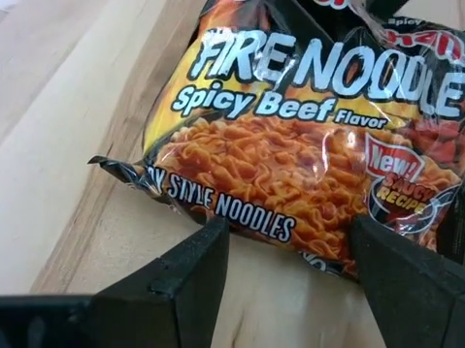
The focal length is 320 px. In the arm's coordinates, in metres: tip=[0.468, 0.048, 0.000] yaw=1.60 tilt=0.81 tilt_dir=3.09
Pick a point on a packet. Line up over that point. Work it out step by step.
Packet: at (315, 126)
Where the gripper would land: (291, 231)
Error right in the image ≈ 0.004 m
Error up in the image ≈ 0.025 m
Image right, in the arm's axes = (cos(yaw), sin(yaw)) = (cos(1.60), sin(1.60)) = (-0.029, 1.000)
Image up, in the arm's axes = (-sin(yaw), cos(yaw)) = (-1.000, -0.029)
Move = error right × image right + error up × image up = 0.004 × (-0.029, 1.000) + 0.025 × (-1.000, -0.029) = (-0.025, 0.003) m
New position = tip + move = (0.468, 0.048) + (-0.025, 0.003) = (0.443, 0.051) m
Length of the move = √((-0.025)² + 0.003²) = 0.025 m
Lined up already (within 0.02 m)? 0.025 ≥ 0.02, so no
